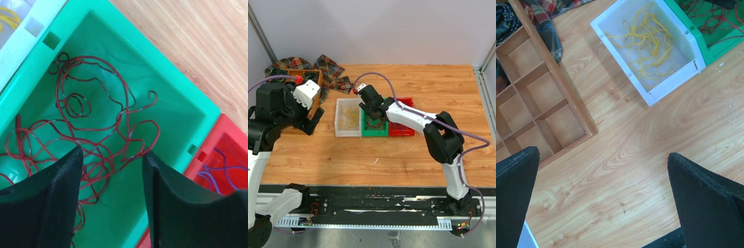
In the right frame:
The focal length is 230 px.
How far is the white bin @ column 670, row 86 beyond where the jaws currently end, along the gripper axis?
The white bin @ column 670, row 86: 231 millimeters.
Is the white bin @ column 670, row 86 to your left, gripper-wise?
no
